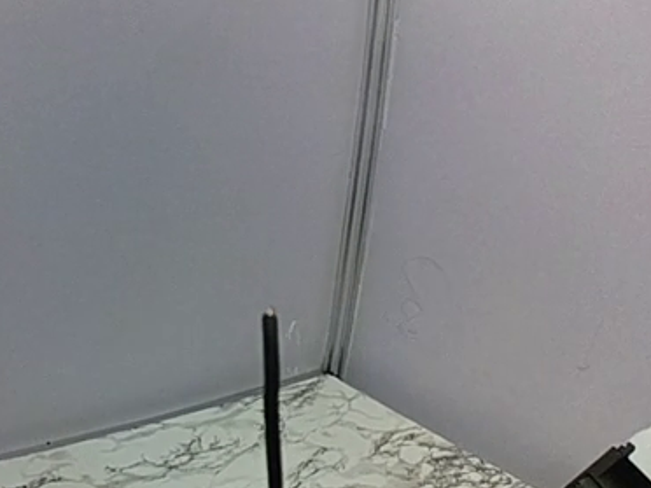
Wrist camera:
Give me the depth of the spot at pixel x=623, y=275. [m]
0.722 m

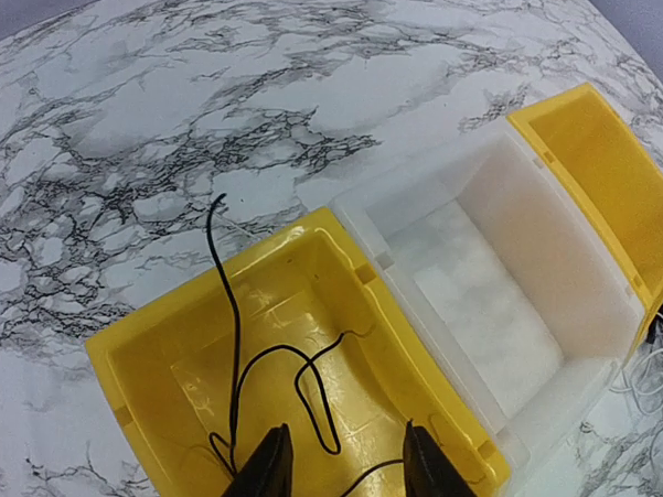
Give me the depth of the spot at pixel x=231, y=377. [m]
0.197 m

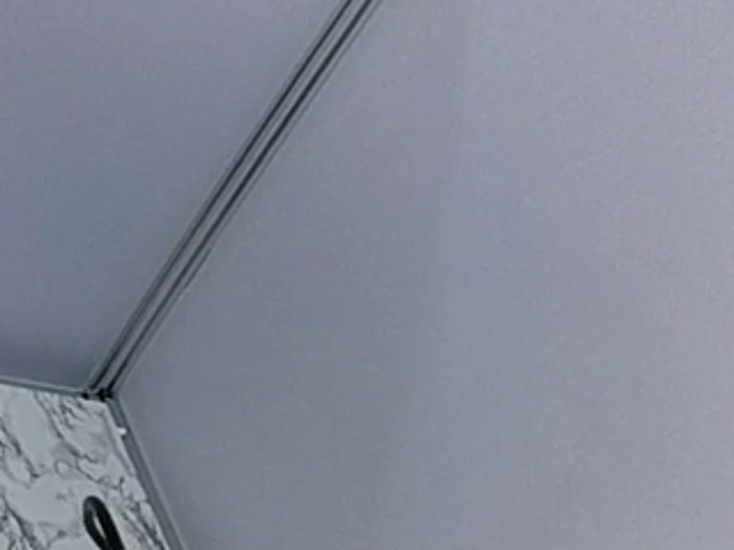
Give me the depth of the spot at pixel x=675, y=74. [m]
0.690 m

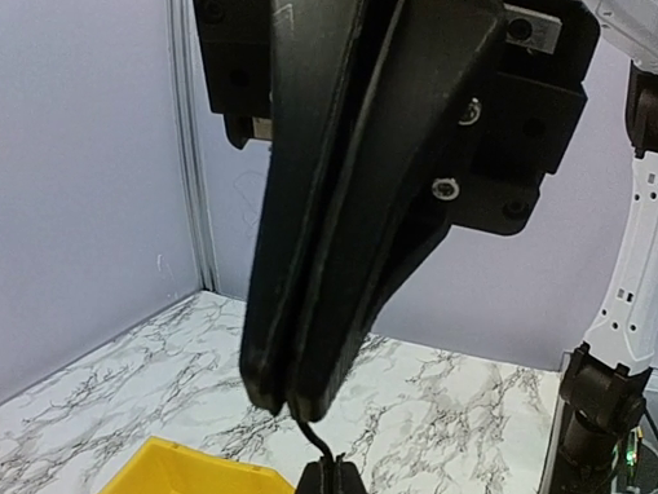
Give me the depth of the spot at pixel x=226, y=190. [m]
0.845 m

